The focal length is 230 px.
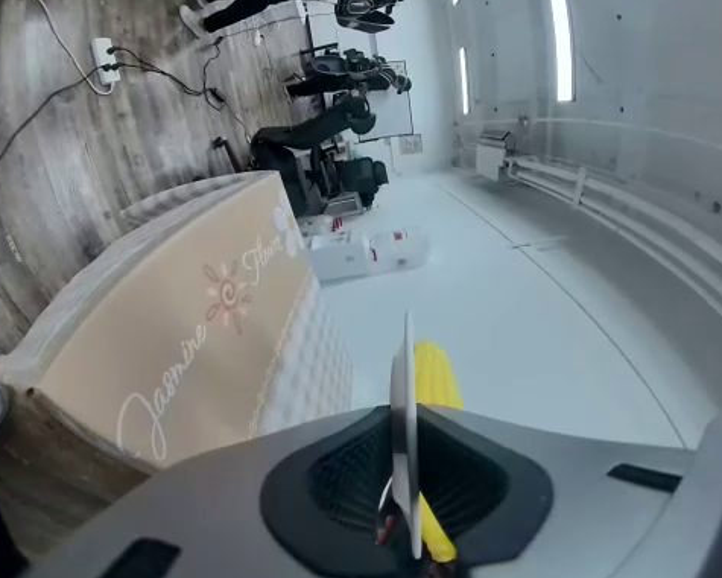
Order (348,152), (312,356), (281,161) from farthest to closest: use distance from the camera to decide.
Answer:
(348,152), (281,161), (312,356)

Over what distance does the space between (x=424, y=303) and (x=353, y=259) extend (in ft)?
1.605

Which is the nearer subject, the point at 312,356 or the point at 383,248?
the point at 312,356

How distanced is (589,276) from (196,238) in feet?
5.592

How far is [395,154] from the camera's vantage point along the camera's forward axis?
9.259 ft

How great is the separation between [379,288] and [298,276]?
2.693ft

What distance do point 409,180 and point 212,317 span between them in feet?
9.924

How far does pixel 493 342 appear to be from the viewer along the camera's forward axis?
2.864 ft

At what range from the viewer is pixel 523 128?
1601mm

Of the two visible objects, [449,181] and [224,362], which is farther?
[449,181]

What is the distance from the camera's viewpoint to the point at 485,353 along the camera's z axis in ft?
2.786

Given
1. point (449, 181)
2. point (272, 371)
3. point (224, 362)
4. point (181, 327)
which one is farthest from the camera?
point (449, 181)

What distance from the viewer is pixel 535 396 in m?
0.653

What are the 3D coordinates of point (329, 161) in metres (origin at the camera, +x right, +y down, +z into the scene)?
(-0.286, -1.064, 1.788)

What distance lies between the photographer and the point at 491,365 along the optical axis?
80.0 cm

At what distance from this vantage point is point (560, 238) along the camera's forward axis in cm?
128.6

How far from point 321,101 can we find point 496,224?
7.424 feet

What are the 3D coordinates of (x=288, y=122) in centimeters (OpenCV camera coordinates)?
(-71.3, -153.7, 183.4)

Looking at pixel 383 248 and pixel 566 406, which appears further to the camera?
pixel 383 248

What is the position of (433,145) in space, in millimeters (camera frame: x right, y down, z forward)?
(956, -1980, 2719)

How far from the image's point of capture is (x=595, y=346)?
69.0 centimetres

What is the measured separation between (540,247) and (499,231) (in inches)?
12.99

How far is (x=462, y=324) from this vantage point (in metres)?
0.991
